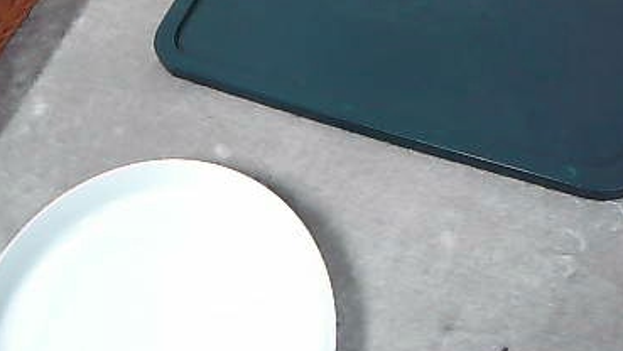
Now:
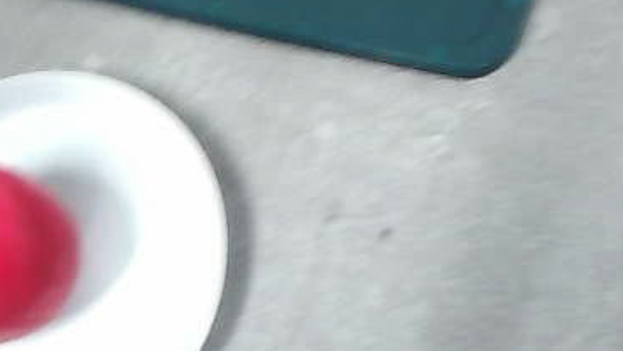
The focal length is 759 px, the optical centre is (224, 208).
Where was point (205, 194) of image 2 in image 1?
[319, 292]
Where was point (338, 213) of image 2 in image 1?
[455, 325]
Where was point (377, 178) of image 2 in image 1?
[498, 293]
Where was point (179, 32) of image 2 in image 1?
[307, 130]
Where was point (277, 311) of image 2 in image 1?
out of view
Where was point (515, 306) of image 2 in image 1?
out of view
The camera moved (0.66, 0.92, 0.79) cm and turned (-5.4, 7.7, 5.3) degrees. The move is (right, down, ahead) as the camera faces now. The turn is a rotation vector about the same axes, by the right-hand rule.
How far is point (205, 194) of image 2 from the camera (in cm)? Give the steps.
Same point in image 1: (319, 292)
Lens distortion: small
With the camera's turn undone = (319, 292) rotated by (5.4, -7.7, -5.3) degrees = (220, 215)
Shift in y = 215 - 194 = 21 px
Pixels from centre = 215 - 208 = 7 px
Depth = (focal length * move down - pixels from centre * move ahead) / shift = (759 * 0.92 - 7 * 0.79) / 21 = (698.28 - 5.53) / 21 = 692.75 / 21 = 33.0 cm
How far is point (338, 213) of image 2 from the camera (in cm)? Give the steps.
Same point in image 1: (455, 325)
Lens distortion: small
With the camera's turn undone = (455, 325) rotated by (5.4, -7.7, -5.3) degrees = (352, 234)
Shift in y = 234 - 213 = 21 px
Pixels from centre = 234 - 208 = 26 px
Depth = (focal length * move down - pixels from centre * move ahead) / shift = (759 * 0.92 - 26 * 0.79) / 21 = (698.28 - 20.54) / 21 = 677.74 / 21 = 32.3 cm
